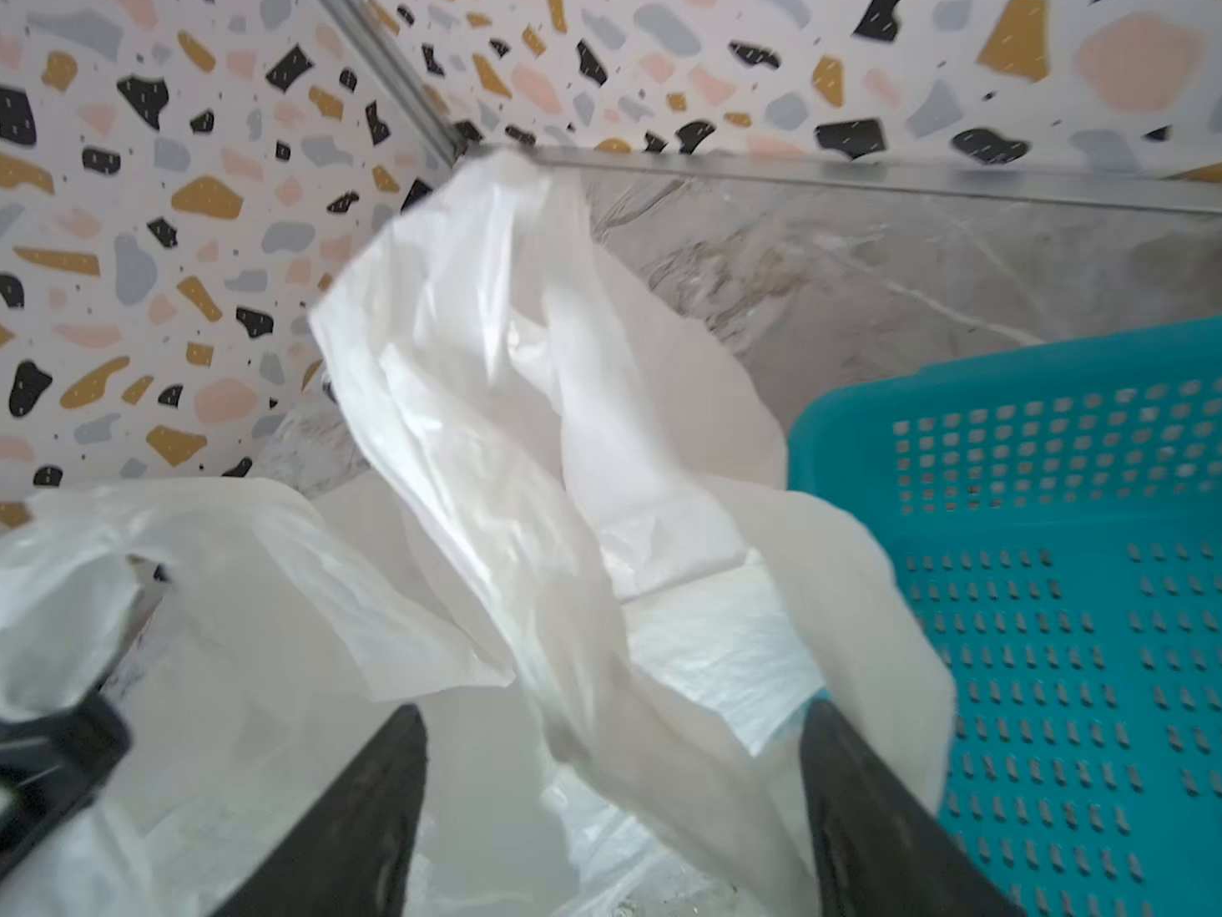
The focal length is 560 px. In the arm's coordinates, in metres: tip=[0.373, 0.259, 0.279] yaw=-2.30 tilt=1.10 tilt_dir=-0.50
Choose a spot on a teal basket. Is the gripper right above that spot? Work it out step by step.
Teal basket: pixel (1140, 508)
Going straight down, the gripper lands at: (813, 776)
Offset right in the image ≈ 0.179 m
Offset up in the image ≈ 0.103 m
Image right, in the arm's axes = (cos(yaw), sin(yaw)) = (cos(-2.30), sin(-2.30)) = (-0.666, -0.746)
Image up, in the arm's axes = (-sin(yaw), cos(yaw)) = (0.746, -0.666)
Move = offset right × image right + offset up × image up = 0.179 × (-0.666, -0.746) + 0.103 × (0.746, -0.666) = (-0.042, -0.202) m
Goal = tip + move = (0.373, 0.259) + (-0.042, -0.202) = (0.331, 0.057) m
Length of the move = √((-0.042)² + (-0.202)²) = 0.206 m
Lined up (within 0.02 m)? 0.206 ≥ 0.02, so no
